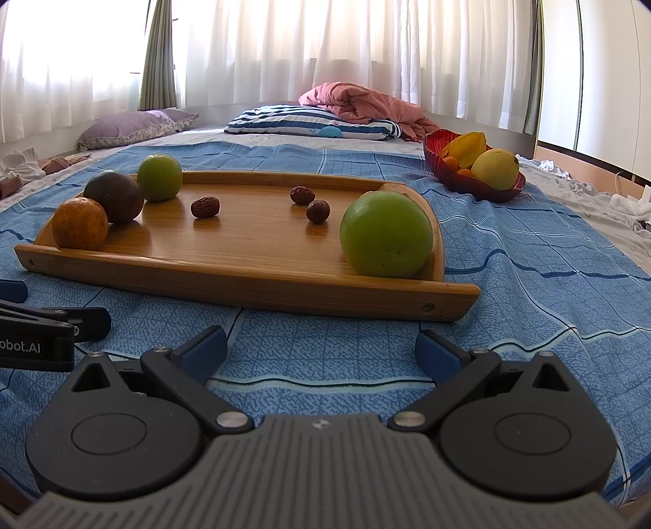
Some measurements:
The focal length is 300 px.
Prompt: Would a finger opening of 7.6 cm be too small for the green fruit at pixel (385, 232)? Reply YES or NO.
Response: NO

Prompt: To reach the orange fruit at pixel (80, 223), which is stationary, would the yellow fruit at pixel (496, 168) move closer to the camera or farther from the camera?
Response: closer

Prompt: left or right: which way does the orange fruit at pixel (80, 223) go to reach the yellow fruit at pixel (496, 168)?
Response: right

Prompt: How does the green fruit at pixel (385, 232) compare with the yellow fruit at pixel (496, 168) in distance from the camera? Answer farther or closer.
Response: closer

